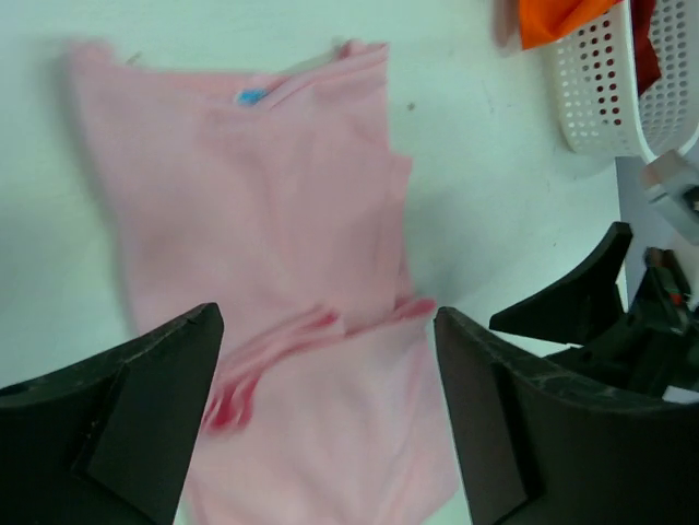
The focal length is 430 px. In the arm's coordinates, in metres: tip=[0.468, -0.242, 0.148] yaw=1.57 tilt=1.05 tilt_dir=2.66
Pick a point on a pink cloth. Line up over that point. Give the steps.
Pink cloth: at (260, 208)
Spot straight below the gripper: (200, 294)
Error right in the image ~ 0.037 m
Error up in the image ~ 0.052 m
Image right, in the arm's axes = (cos(yaw), sin(yaw)) = (cos(1.57), sin(1.57)) = (0.001, 1.000)
Image up, in the arm's axes = (-sin(yaw), cos(yaw)) = (-1.000, 0.001)
Move = error right * image right + error up * image up = 0.037 * (0.001, 1.000) + 0.052 * (-1.000, 0.001) = (-0.052, 0.037) m
Goal = tip + move = (0.468, -0.242) + (-0.052, 0.037) = (0.416, -0.205) m
Length of the move = sqrt((-0.052)**2 + 0.037**2) = 0.064 m
Lined up before the move (within 0.02 m)? 0.064 >= 0.02, so no
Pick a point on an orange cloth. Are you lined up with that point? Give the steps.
Orange cloth: at (547, 21)
Spot straight below the gripper: (200, 294)
Error right in the image ~ 0.295 m
Error up in the image ~ 0.236 m
Image right, in the arm's axes = (cos(yaw), sin(yaw)) = (cos(1.57), sin(1.57)) = (0.001, 1.000)
Image up, in the arm's axes = (-sin(yaw), cos(yaw)) = (-1.000, 0.001)
Move = error right * image right + error up * image up = 0.295 * (0.001, 1.000) + 0.236 * (-1.000, 0.001) = (-0.236, 0.295) m
Goal = tip + move = (0.468, -0.242) + (-0.236, 0.295) = (0.232, 0.053) m
Length of the move = sqrt((-0.236)**2 + 0.295**2) = 0.378 m
Lined up (within 0.02 m)? 0.378 >= 0.02, so no
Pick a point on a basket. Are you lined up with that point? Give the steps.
Basket: at (605, 119)
Spot straight below the gripper: (200, 294)
Error right in the image ~ 0.400 m
Error up in the image ~ 0.167 m
Image right, in the arm's axes = (cos(yaw), sin(yaw)) = (cos(1.57), sin(1.57)) = (0.001, 1.000)
Image up, in the arm's axes = (-sin(yaw), cos(yaw)) = (-1.000, 0.001)
Move = error right * image right + error up * image up = 0.400 * (0.001, 1.000) + 0.167 * (-1.000, 0.001) = (-0.167, 0.400) m
Goal = tip + move = (0.468, -0.242) + (-0.167, 0.400) = (0.301, 0.158) m
Length of the move = sqrt((-0.167)**2 + 0.400**2) = 0.433 m
Lined up (within 0.02 m)? 0.433 >= 0.02, so no
